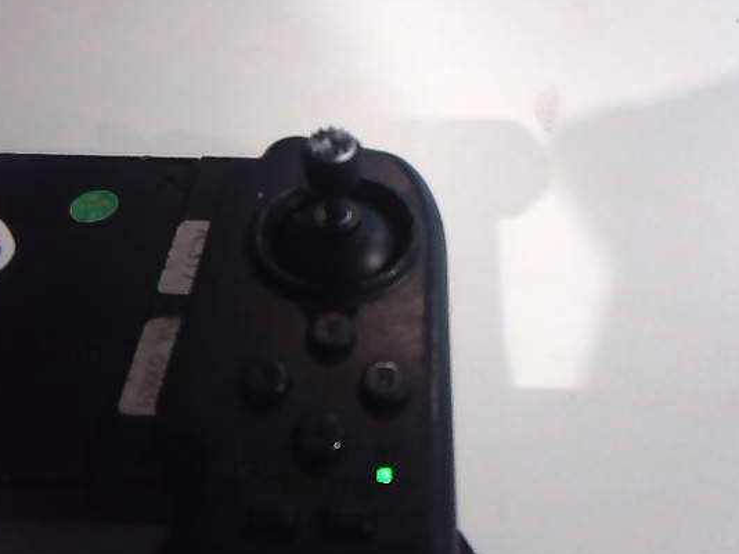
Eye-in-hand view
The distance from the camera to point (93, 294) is 11.5 centimetres.
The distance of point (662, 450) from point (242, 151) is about 13.0 centimetres.
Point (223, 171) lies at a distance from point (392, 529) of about 8.8 centimetres.
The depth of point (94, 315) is 11.2 centimetres.
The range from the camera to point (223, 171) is 13.6 centimetres.
